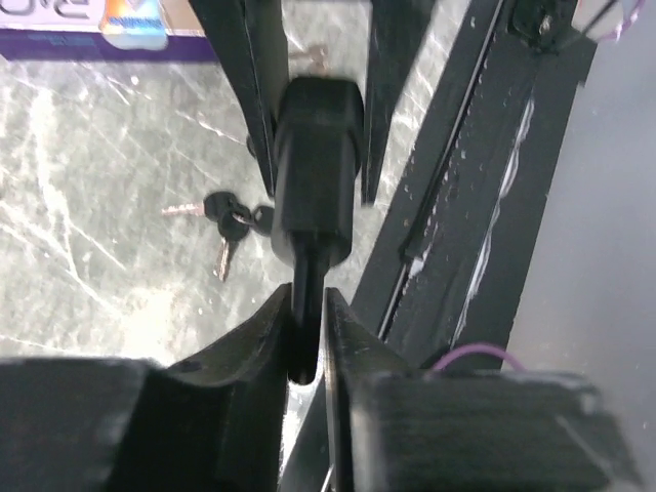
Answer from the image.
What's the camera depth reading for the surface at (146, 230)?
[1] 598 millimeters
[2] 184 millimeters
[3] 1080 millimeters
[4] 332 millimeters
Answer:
4
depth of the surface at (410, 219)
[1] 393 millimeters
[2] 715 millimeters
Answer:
1
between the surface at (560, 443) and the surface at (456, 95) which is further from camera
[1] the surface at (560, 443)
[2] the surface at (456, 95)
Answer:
2
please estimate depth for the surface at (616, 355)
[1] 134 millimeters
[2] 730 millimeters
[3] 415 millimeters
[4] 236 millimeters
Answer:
3
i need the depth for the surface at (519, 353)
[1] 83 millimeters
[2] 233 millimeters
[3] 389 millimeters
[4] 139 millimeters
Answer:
3
